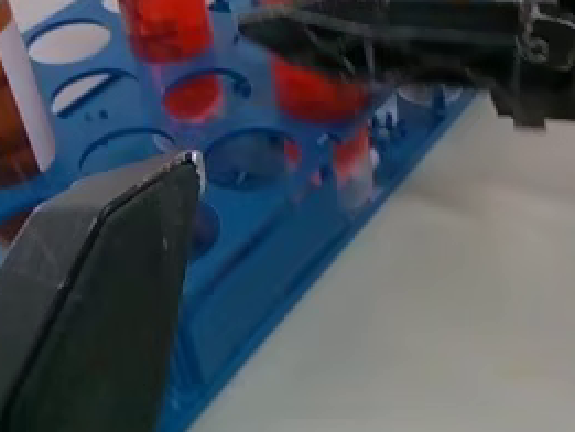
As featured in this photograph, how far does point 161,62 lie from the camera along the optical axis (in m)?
0.294

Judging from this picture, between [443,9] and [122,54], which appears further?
[122,54]

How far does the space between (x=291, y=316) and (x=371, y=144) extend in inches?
2.55

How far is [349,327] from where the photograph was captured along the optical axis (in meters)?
0.266

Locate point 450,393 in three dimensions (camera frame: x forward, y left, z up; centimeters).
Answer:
(24.4, -4.6, -5.0)

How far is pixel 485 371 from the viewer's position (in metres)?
0.247

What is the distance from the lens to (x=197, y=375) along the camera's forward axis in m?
0.244

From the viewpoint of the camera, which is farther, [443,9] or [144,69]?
[144,69]

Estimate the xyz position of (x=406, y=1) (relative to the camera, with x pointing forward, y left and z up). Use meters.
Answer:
(0.215, -0.030, 0.055)

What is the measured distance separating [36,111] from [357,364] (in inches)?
4.58

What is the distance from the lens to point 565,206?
11.26 inches

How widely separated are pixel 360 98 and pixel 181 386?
9.8 cm

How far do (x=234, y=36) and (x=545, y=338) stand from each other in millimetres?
146

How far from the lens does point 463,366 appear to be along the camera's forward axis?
24.9cm

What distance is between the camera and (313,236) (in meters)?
0.271

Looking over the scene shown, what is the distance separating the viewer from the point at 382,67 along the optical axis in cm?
22.8

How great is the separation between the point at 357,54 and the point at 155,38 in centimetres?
8.6

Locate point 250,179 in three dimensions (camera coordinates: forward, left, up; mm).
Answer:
(255, 10, 11)

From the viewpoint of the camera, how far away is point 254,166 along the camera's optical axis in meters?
0.261

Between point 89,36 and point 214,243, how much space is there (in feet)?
0.412
